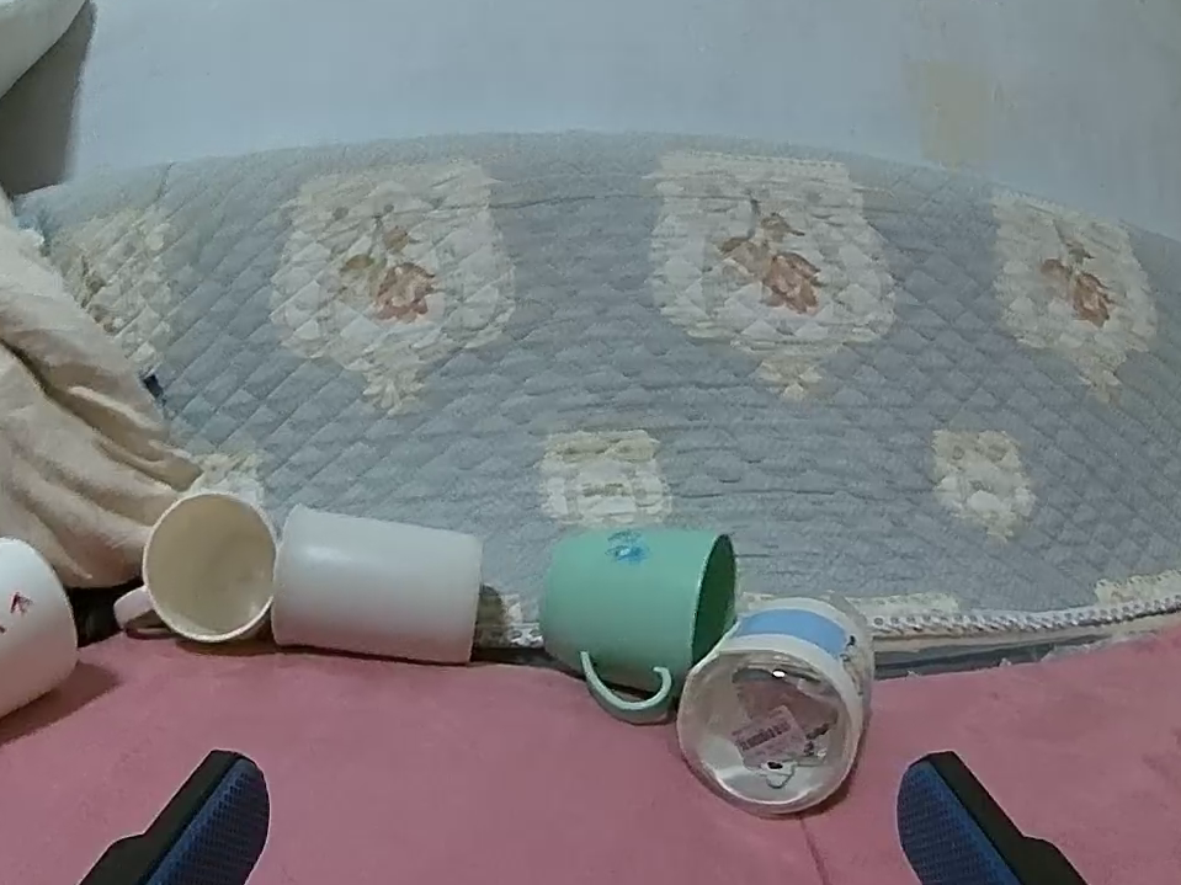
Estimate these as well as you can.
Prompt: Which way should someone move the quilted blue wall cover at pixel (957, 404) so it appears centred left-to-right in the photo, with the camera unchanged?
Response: Left.

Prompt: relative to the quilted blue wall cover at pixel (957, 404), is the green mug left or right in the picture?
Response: Left.

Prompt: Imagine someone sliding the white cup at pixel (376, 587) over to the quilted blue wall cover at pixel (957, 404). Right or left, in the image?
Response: Right.

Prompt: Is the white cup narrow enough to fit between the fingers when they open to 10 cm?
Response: Yes.

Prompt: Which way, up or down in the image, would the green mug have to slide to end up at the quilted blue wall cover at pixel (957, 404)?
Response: Up.

